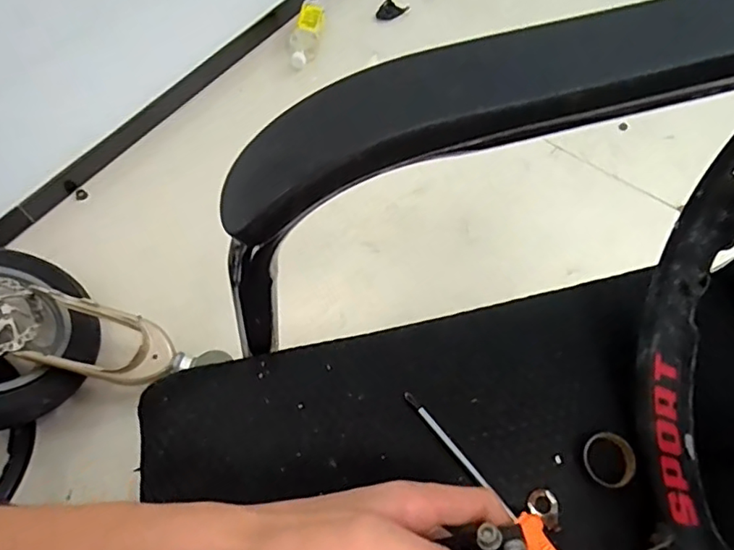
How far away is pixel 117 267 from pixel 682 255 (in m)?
0.878

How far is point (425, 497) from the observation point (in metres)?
0.266

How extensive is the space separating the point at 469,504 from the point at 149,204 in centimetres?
91.3

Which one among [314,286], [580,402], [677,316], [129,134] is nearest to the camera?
[677,316]

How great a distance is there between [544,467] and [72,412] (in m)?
0.756

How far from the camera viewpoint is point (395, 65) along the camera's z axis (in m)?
0.237

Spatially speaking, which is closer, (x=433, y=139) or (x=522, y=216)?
(x=433, y=139)

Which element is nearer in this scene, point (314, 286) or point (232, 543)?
point (232, 543)

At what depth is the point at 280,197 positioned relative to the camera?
240 mm

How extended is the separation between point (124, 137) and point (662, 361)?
1005mm

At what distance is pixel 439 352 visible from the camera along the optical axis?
1.270 ft

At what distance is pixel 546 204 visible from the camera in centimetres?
101.3

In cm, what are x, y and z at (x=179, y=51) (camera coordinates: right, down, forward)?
(-36.6, -43.7, 109.7)

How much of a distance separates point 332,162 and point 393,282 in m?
0.756

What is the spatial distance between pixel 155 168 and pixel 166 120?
10.1cm

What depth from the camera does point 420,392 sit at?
36.9 centimetres

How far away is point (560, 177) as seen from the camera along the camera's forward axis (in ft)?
3.385

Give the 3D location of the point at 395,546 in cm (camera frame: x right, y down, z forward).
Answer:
(1.1, 10.5, 21.6)

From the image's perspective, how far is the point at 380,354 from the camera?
0.388 meters

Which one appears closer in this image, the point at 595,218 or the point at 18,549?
the point at 18,549

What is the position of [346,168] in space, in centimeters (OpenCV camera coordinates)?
(-0.8, -4.4, 23.1)

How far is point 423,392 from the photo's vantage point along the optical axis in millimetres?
369

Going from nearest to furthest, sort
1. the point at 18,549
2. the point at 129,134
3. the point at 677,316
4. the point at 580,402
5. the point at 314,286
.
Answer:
1. the point at 18,549
2. the point at 677,316
3. the point at 580,402
4. the point at 314,286
5. the point at 129,134
